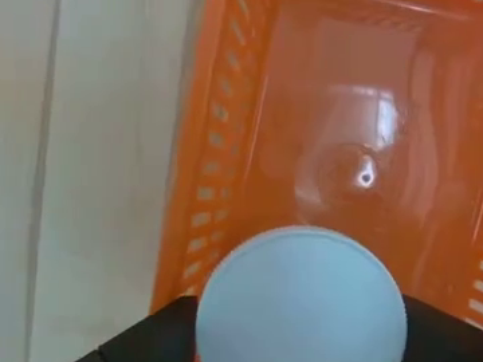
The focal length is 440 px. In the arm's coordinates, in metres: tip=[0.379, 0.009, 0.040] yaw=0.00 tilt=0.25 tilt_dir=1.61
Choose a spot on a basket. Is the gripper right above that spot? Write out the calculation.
Basket: at (442, 125)
Where the gripper would land: (296, 311)
Gap right in the image ≈ 0.054 m
Gap up in the image ≈ 0.053 m
Image right, in the arm's axes = (cos(yaw), sin(yaw)) = (cos(0.00), sin(0.00)) = (1.000, 0.000)
Image up, in the arm's axes = (-sin(yaw), cos(yaw)) = (0.000, 1.000)
Move = gap right · image right + gap up · image up = 0.054 · (1.000, 0.000) + 0.053 · (0.000, 1.000) = (0.054, 0.053) m
Goal = tip + move = (0.379, 0.009) + (0.054, 0.053) = (0.433, 0.062) m
Distance to move = √(0.054² + 0.053²) = 0.076 m
Lined up (within 0.02 m)? 0.076 ≥ 0.02, so no
